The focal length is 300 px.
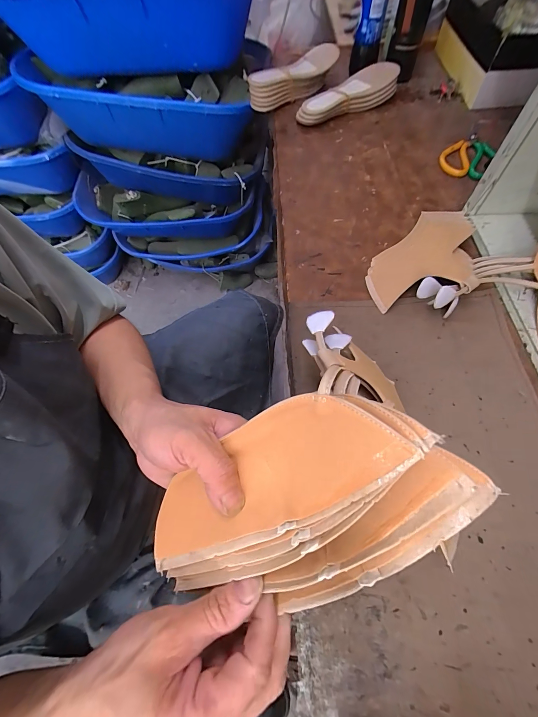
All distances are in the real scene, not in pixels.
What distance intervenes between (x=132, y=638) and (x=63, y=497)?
11.2 centimetres

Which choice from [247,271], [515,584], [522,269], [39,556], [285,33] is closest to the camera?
[39,556]

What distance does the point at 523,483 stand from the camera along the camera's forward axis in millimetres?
309

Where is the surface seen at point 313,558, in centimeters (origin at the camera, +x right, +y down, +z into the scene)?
(2.7, 12.2, 18.0)

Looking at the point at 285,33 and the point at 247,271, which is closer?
the point at 247,271

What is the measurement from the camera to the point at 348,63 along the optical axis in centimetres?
67.8

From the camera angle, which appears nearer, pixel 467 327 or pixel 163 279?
pixel 467 327

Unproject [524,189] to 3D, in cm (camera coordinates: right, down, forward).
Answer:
(36.2, -24.0, 41.8)

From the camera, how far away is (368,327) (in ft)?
1.319

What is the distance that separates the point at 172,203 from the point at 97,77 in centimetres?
34.0

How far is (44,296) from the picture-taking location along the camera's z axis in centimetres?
26.4

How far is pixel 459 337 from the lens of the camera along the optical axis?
38.7 centimetres

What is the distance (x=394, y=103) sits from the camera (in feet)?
2.087

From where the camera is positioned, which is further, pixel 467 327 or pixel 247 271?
pixel 247 271

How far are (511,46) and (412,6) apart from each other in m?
0.195

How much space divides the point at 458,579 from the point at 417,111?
82.2 centimetres

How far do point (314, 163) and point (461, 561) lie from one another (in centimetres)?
65.7

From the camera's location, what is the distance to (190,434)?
0.648ft

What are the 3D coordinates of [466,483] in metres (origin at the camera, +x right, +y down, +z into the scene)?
(0.091, 0.058, 0.137)

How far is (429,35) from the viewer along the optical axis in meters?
0.749

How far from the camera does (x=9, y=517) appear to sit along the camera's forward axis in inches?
8.39

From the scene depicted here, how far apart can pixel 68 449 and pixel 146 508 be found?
17.9 cm

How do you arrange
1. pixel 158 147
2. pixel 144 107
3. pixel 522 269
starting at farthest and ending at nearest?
pixel 158 147 > pixel 144 107 > pixel 522 269
